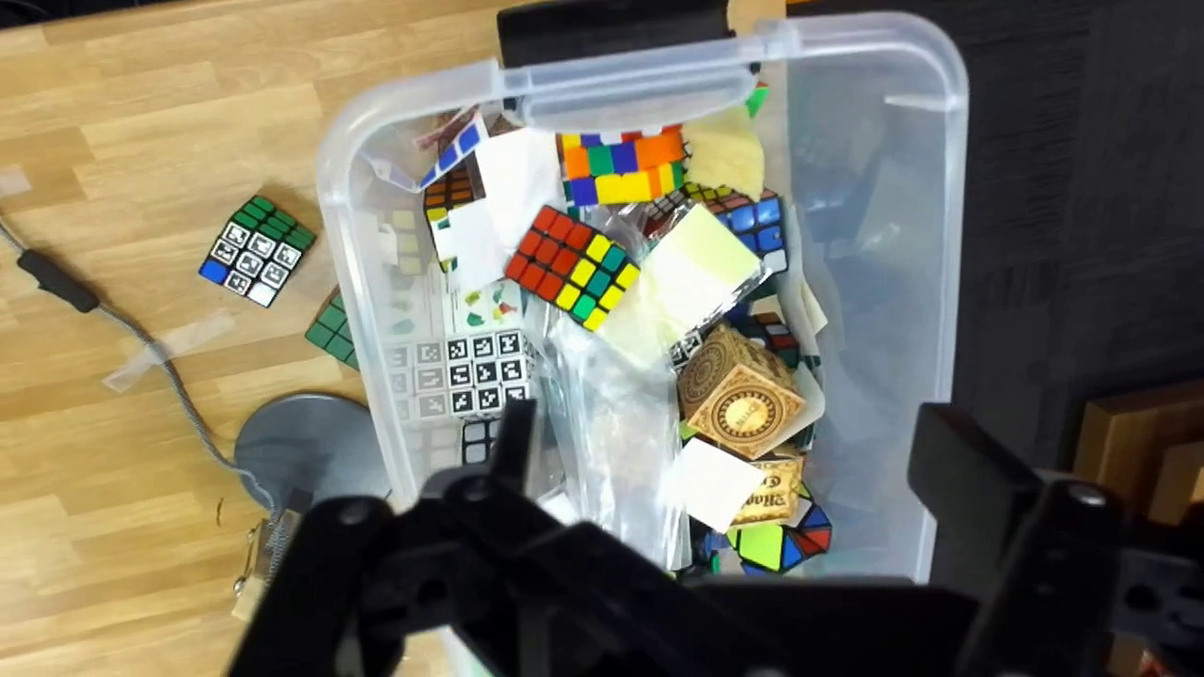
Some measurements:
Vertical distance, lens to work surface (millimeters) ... 575
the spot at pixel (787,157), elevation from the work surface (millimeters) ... 103
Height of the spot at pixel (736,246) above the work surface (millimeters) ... 141
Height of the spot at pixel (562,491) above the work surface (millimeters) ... 176
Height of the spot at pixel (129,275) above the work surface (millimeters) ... 0
